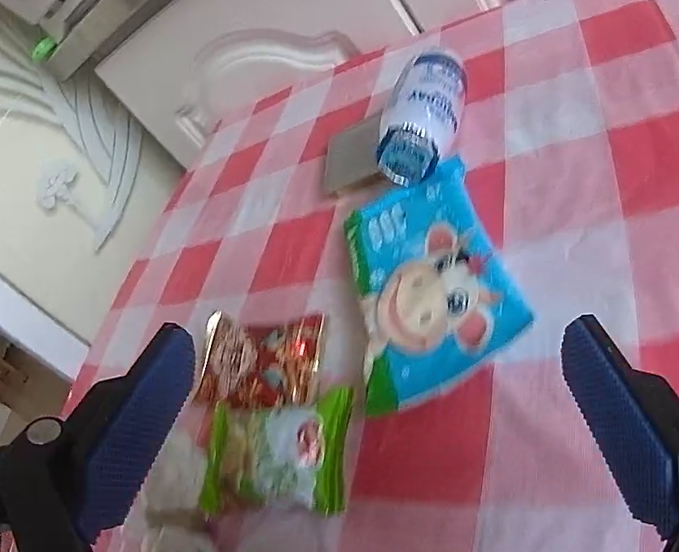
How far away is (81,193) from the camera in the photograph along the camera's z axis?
62.7 centimetres

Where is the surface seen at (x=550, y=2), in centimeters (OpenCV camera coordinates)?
(15.1, -19.1, 29.3)

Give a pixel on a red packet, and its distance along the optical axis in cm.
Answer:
[262, 361], 24.1 cm

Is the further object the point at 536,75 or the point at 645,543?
the point at 536,75

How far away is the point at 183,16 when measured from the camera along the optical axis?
440 mm

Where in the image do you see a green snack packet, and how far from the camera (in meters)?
[279,453], 0.192 meters

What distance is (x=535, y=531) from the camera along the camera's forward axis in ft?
0.457

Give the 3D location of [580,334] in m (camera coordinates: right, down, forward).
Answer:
(0.054, 0.015, 0.103)

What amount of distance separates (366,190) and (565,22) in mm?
173

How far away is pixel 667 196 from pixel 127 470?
20.3 centimetres

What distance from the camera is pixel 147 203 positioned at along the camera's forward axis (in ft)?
2.318

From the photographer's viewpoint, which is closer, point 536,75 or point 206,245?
point 536,75

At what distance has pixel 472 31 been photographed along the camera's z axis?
1.084 ft

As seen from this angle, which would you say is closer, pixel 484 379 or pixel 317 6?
pixel 484 379

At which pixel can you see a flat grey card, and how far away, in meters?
(352,164), 0.305 meters

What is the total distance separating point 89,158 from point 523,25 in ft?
1.928

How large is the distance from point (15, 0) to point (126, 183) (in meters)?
0.316

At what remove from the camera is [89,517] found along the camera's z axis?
68 mm

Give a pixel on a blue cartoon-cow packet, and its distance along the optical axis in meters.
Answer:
(433,294), 0.199 meters

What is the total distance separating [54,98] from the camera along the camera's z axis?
1.890 feet

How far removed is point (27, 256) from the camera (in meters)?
0.561
